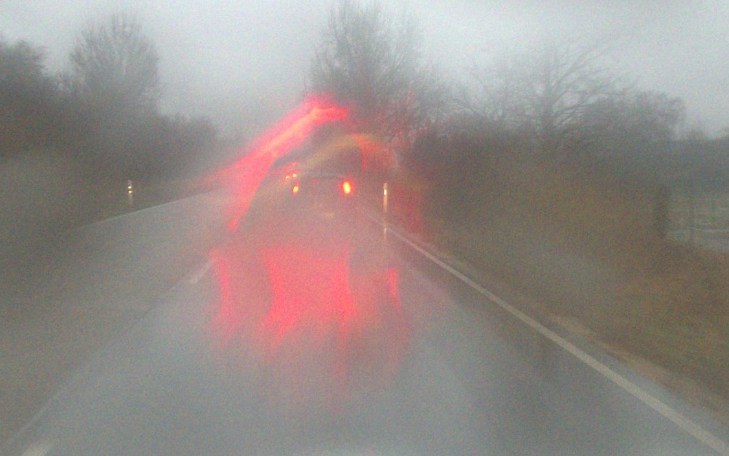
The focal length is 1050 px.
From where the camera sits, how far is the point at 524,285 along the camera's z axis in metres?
14.1

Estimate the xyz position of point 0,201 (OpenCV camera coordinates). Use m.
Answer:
(-10.82, -0.74, 30.73)

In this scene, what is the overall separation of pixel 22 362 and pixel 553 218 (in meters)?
20.8

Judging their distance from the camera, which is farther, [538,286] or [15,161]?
[15,161]

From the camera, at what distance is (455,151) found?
3706cm

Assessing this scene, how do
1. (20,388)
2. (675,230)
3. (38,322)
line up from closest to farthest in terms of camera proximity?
(20,388) → (38,322) → (675,230)

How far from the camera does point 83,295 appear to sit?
1217 cm

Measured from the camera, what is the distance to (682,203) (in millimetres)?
21702

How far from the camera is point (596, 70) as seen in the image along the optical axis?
29.8 metres

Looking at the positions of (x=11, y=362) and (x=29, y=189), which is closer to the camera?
(x=11, y=362)

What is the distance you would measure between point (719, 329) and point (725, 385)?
145 inches

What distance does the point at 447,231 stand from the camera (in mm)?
24619

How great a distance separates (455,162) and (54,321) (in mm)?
27840

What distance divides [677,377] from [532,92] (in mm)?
23023

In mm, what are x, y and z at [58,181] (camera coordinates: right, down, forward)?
(-11964, -1752, 40380)

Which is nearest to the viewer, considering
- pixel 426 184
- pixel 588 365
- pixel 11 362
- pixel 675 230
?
pixel 11 362

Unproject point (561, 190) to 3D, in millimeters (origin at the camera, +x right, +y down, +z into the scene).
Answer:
(5134, -958, 27531)

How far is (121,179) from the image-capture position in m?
37.6

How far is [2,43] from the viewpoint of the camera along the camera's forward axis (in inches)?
1408

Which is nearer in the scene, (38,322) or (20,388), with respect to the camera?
(20,388)

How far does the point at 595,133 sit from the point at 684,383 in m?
24.4

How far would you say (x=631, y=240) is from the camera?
21714 mm

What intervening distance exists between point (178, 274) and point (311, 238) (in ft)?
25.1
